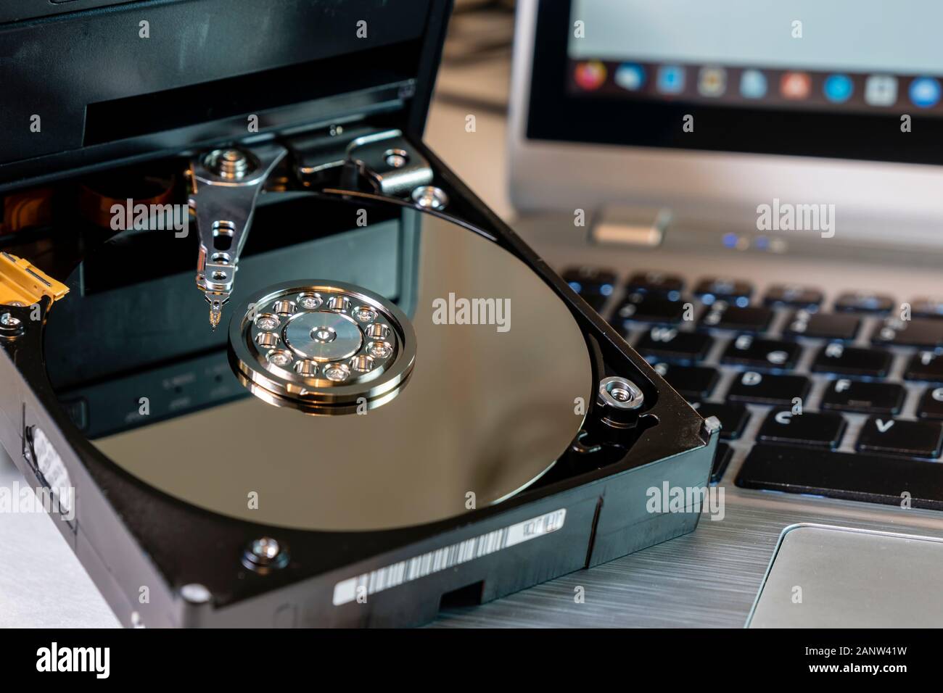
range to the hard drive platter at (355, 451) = 0.308 m.
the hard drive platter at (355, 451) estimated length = 0.094 m.
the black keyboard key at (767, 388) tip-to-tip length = 0.016 m.
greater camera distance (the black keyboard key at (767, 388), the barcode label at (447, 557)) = The black keyboard key.
